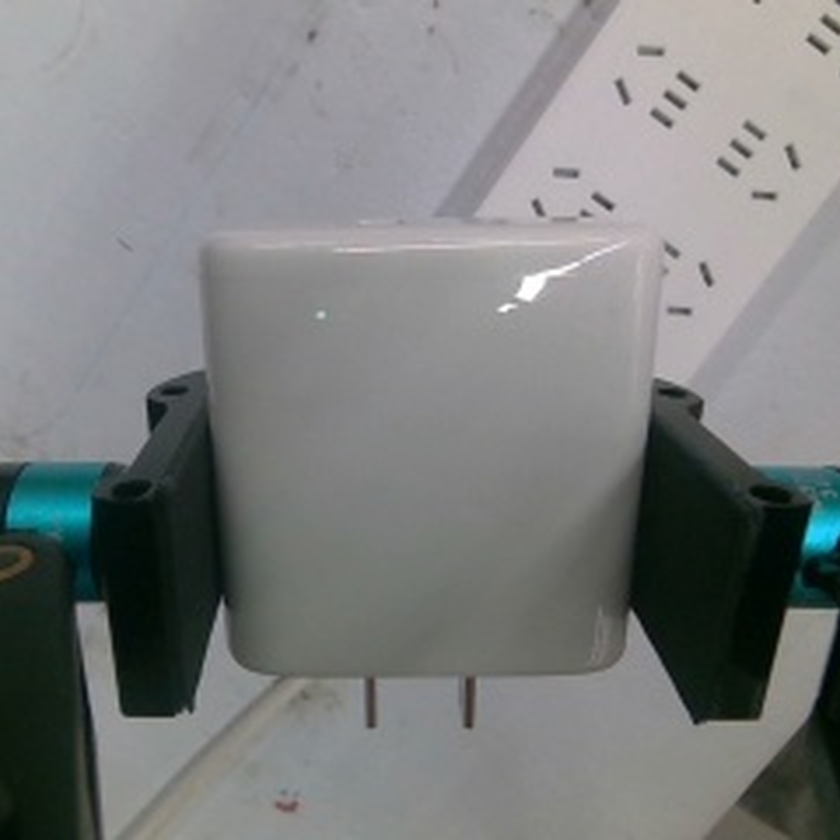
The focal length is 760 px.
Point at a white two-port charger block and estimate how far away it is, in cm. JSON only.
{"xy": [432, 351], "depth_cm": 8.3}
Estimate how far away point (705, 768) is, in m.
0.291
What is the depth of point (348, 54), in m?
0.251
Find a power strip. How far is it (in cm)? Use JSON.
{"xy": [726, 99], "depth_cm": 22.5}
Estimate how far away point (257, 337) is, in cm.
8.3
